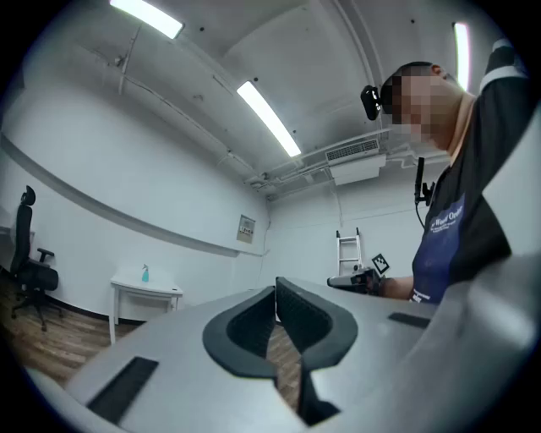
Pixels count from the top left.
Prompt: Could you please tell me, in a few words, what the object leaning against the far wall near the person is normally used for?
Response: Climbing to reach high places.

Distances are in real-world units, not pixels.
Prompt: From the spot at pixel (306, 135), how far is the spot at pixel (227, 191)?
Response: About 1.87 metres

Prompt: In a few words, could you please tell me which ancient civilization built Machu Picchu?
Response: The Inca civilization.

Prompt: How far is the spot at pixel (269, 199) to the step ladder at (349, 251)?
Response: About 2.42 metres

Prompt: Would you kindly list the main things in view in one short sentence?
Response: I can see a person, a black gripper, a white table with a bottle on it, a black office chair, a ladder and ceiling lights.

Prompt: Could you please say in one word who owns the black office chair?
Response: Unknown

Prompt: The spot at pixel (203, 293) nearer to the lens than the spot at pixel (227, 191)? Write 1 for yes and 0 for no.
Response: 1

